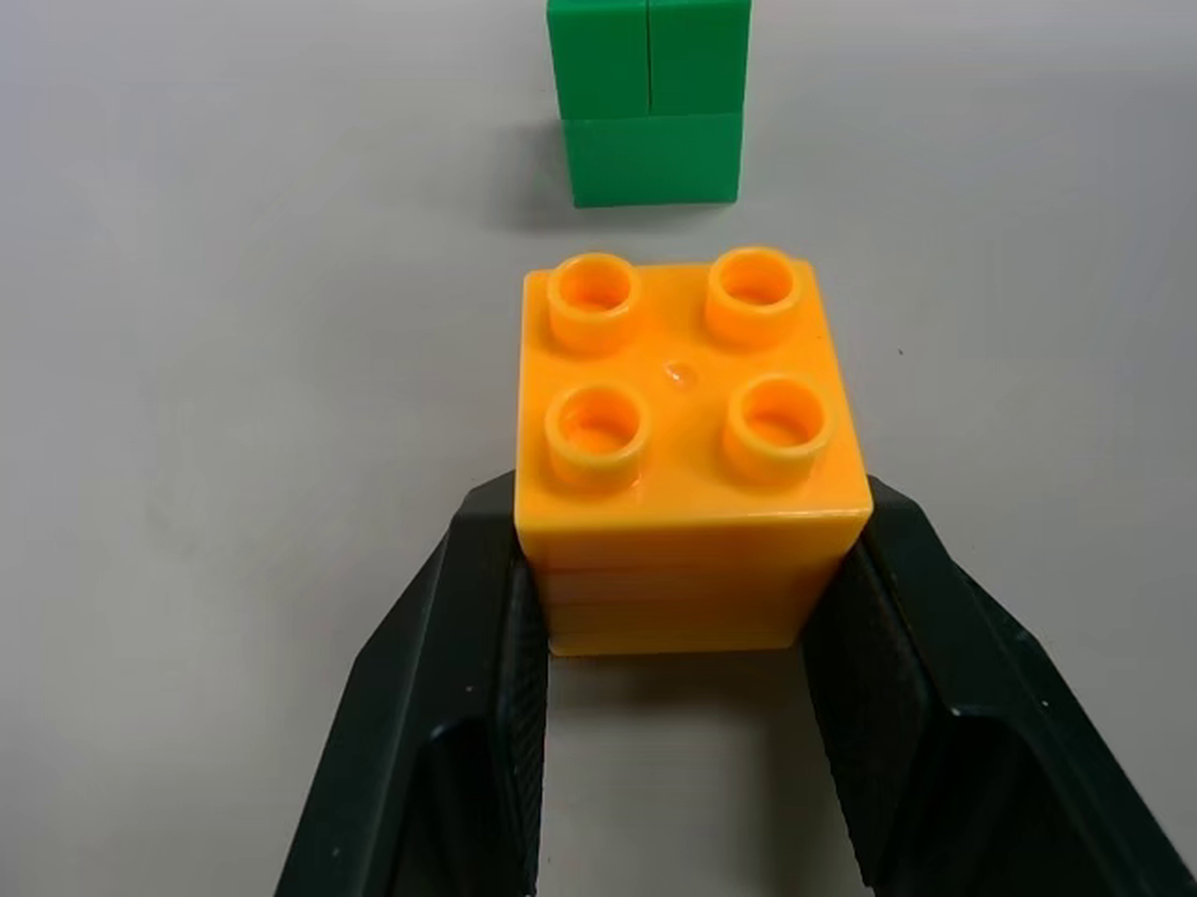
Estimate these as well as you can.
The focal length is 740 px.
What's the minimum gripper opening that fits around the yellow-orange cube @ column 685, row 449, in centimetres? Just about 3.3 centimetres.
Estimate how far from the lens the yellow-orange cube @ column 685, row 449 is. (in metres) It's about 0.072 metres away.
